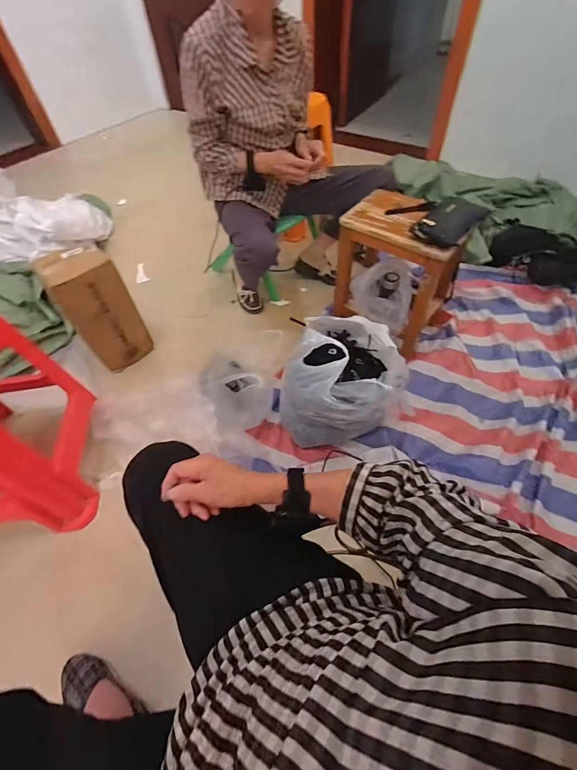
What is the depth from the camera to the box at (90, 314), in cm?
108.0
